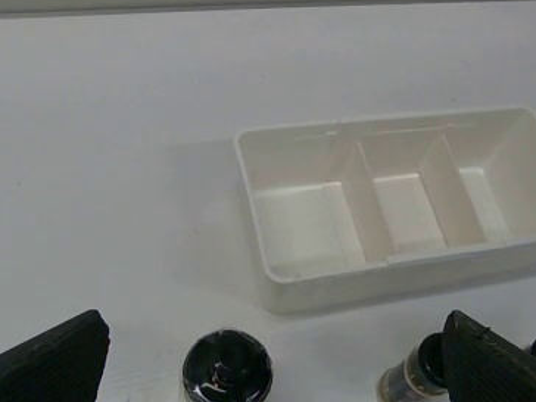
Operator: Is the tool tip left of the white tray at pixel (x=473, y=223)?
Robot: Yes
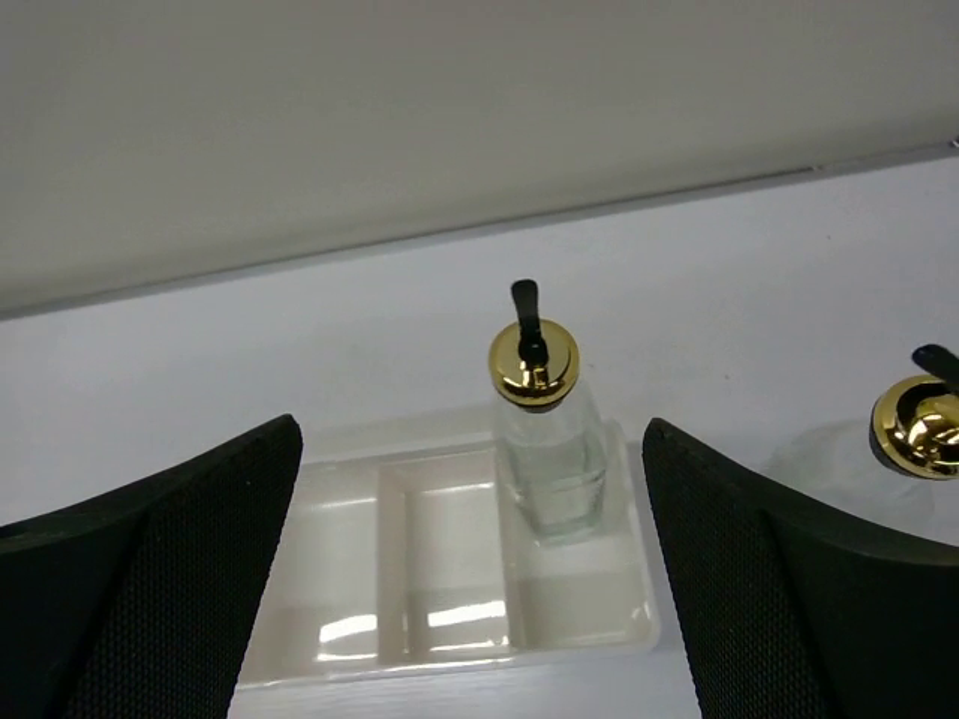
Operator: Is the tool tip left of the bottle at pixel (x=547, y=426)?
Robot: Yes
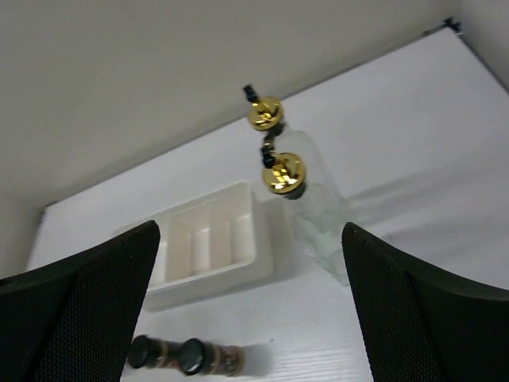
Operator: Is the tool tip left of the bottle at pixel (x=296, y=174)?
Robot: Yes
